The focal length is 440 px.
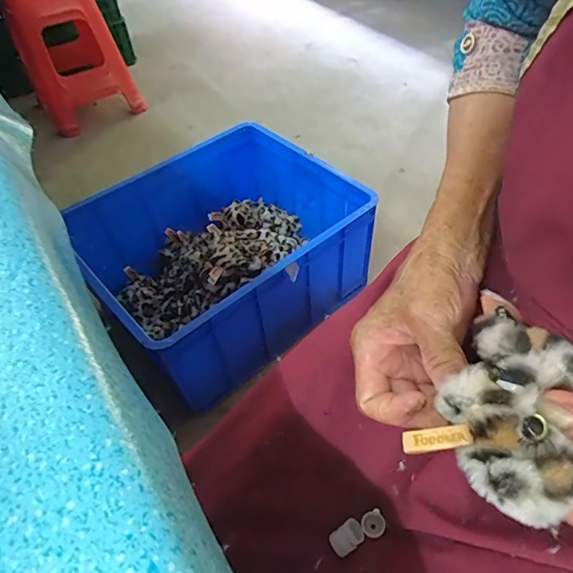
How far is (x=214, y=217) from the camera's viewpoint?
1171 millimetres

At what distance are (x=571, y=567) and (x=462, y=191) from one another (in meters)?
0.23

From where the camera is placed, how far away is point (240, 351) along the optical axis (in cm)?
92.0

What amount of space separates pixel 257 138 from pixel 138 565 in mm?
1155

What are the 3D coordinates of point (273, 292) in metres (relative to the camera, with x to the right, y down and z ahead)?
(-0.024, 0.013, 0.877)

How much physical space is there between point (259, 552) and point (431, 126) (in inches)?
63.79

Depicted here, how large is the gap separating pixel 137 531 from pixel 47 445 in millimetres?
48

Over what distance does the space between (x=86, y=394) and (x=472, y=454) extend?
0.569ft

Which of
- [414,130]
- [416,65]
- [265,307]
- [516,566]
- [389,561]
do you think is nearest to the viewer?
[516,566]

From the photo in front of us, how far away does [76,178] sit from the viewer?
1.54 metres

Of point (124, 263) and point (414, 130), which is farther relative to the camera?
point (414, 130)

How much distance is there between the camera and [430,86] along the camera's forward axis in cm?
174.4

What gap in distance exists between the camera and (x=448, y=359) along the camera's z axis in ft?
0.80

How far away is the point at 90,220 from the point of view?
40.07 inches

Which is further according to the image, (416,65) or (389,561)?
(416,65)

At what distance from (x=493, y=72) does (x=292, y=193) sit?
3.075ft

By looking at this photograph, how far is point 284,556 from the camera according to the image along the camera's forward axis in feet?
0.94

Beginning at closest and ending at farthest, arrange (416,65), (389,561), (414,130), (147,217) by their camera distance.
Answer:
(389,561) → (147,217) → (414,130) → (416,65)

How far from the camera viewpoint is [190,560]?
5.26 inches

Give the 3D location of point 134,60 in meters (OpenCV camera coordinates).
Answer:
(-0.635, -0.953, 1.938)

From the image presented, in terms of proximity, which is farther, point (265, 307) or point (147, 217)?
point (147, 217)

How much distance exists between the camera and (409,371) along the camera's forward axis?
10.82 inches

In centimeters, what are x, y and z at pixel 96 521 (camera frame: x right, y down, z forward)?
(-6.0, 7.5, 14.0)
